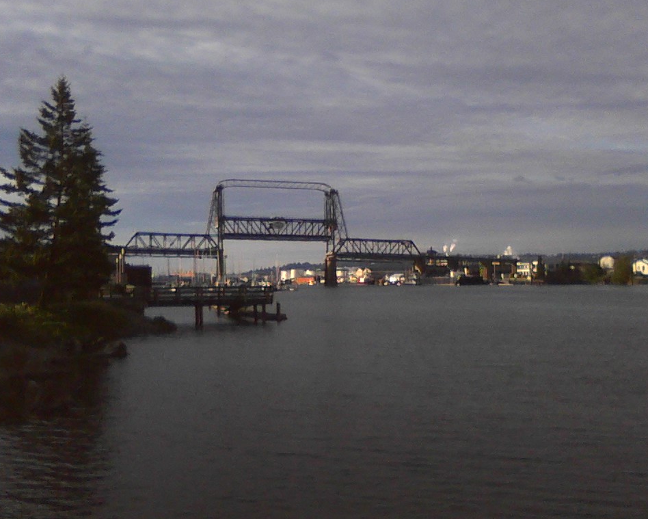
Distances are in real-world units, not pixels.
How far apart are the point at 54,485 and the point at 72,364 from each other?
1600 cm

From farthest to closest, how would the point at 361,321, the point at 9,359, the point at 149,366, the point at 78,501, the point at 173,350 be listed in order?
the point at 361,321 > the point at 173,350 > the point at 149,366 > the point at 9,359 > the point at 78,501

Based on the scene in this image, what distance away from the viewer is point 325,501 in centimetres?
1278

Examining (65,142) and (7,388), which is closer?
(7,388)

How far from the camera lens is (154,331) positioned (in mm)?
47076

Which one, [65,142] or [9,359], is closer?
[9,359]

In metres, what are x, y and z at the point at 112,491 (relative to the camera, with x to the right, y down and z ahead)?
(-3.65, 4.00, 13.45)

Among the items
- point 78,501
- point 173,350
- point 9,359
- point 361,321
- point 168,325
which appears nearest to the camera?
point 78,501

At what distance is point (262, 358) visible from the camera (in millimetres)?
33615

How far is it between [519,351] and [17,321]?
2115 cm

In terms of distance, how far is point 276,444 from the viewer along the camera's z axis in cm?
1679

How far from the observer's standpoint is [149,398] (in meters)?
22.8

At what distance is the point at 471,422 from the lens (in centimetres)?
1867

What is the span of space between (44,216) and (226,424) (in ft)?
69.6

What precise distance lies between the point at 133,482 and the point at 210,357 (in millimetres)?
20423

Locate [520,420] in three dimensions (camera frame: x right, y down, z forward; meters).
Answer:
(4.76, 3.90, 18.74)

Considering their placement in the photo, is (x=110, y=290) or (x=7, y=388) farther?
(x=110, y=290)

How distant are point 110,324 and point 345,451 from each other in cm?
2840

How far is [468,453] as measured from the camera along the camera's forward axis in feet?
51.4

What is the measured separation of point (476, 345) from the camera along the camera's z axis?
37832mm

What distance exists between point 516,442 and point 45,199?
27.8m

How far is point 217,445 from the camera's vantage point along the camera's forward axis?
658 inches

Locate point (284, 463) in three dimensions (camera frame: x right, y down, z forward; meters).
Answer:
(-0.78, 4.00, 15.24)
